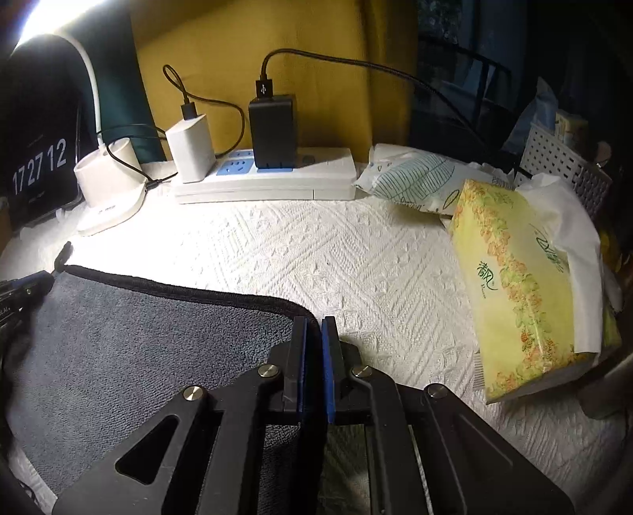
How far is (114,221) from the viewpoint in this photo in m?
0.207

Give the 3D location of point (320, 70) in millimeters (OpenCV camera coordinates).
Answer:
(6, -179, 182)

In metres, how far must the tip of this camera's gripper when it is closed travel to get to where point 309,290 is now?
0.036

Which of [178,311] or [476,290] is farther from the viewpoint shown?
[178,311]

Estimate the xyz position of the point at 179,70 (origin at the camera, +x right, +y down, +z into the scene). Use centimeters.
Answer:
(-15.4, -21.6, 18.4)

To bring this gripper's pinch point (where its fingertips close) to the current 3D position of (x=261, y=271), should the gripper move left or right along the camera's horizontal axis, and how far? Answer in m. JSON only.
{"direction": "left", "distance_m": 0.038}

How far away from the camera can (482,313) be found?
0.341 feet

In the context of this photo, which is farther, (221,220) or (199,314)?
(221,220)

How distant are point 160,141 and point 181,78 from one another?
0.373 ft

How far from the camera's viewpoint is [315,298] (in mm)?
157

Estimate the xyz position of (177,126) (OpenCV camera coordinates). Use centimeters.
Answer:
(-13.0, -12.6, 18.1)

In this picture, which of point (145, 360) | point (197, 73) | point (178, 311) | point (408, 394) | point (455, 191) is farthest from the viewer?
point (197, 73)

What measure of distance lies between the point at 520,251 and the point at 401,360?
88 mm

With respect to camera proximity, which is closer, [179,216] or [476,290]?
[476,290]

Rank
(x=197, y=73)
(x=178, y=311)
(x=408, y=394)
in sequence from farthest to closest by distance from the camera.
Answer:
(x=197, y=73) > (x=178, y=311) > (x=408, y=394)

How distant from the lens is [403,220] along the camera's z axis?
0.696ft

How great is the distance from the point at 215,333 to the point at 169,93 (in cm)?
28.9

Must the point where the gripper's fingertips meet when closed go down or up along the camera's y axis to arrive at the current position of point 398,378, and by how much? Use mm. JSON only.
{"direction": "down", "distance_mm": 30}

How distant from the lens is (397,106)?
0.721 ft

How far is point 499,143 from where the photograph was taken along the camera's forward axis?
0.734 ft

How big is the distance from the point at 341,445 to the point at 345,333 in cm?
6.6

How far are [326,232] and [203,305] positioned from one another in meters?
0.112

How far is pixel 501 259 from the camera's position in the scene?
0.295ft

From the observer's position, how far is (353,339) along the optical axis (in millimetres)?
137

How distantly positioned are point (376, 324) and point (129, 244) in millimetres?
230

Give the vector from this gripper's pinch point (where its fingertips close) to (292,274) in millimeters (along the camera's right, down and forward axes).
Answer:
(-16, -26, 41)

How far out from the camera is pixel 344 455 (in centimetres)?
9.1
